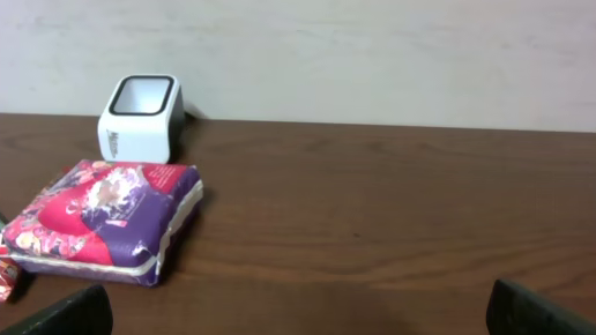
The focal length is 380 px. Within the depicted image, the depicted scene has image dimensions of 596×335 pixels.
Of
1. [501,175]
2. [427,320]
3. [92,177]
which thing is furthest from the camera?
[501,175]

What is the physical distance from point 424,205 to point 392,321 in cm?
16.7

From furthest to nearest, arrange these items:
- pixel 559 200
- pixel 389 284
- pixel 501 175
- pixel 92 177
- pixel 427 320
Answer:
1. pixel 501 175
2. pixel 559 200
3. pixel 92 177
4. pixel 389 284
5. pixel 427 320

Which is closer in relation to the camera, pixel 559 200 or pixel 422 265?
pixel 422 265

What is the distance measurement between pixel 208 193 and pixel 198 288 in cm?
14.1

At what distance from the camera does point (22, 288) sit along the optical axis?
0.995 ft

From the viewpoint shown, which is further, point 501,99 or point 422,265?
point 501,99

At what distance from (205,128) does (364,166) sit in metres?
0.26

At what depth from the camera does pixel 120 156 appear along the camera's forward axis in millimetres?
469

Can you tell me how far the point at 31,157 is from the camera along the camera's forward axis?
497 mm

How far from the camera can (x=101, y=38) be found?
1.830 ft

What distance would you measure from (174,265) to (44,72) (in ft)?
1.51

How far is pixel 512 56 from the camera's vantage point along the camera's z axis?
1.755 feet

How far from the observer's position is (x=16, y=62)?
1.920ft

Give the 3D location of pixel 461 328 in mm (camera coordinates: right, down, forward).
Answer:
(122, 120, 274)

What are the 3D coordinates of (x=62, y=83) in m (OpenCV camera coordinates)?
(-0.377, -0.134, 0.598)

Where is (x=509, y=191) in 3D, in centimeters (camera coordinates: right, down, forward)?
(24.7, 2.8, 43.6)

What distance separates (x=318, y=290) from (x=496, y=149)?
1.199 feet

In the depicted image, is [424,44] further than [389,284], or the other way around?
[424,44]

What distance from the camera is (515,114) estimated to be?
578mm

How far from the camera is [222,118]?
2.007ft

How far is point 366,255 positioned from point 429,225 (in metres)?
0.08

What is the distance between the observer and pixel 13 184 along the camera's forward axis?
1.445 ft
